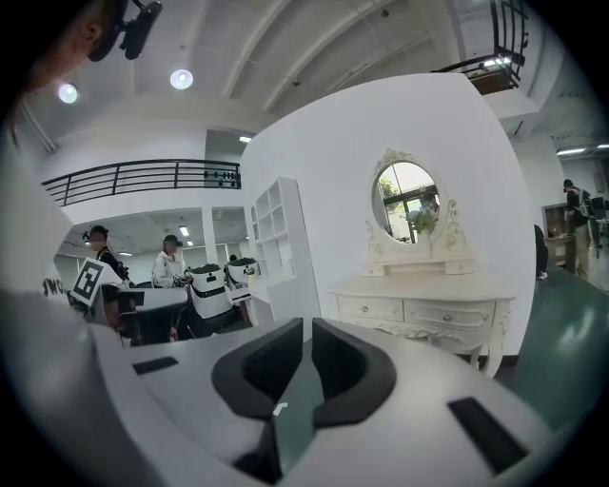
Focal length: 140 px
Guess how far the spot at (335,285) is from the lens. 3.2 feet
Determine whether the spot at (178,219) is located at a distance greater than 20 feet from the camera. no
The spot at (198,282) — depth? 6.8 feet
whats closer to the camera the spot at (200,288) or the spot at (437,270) the spot at (437,270)
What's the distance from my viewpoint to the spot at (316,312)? 5.5 feet
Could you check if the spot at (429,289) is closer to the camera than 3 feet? yes
